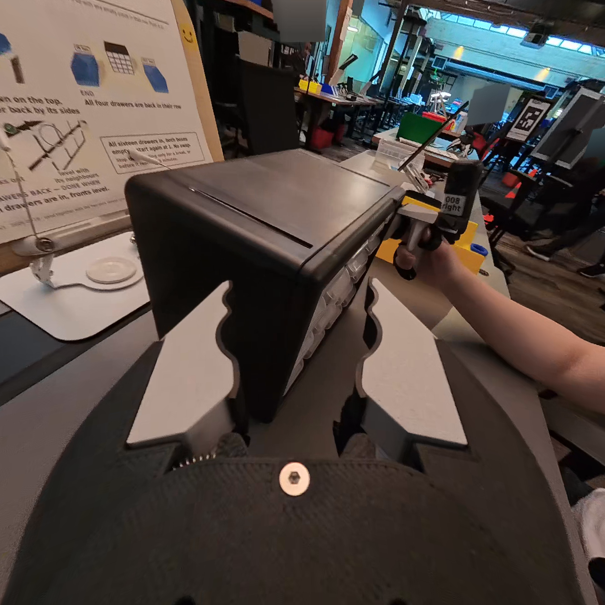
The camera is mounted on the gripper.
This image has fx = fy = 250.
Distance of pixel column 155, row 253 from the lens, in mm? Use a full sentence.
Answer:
Seen from the camera, pixel column 155, row 253 lies at a depth of 206 millimeters.
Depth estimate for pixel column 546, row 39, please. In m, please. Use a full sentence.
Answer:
The z-distance from the camera to pixel column 546, row 39 is 4.658 meters.
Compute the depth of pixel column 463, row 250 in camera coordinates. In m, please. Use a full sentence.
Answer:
Pixel column 463, row 250 sits 0.531 meters from the camera.
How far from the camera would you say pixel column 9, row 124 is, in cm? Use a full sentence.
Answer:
From the viewpoint of this photo, pixel column 9, row 124 is 19.8 centimeters away.
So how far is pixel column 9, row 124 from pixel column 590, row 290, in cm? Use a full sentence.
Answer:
Measured point to point, pixel column 9, row 124 and pixel column 590, row 290 are 394.0 centimeters apart.
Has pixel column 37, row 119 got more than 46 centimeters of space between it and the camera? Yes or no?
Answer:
no
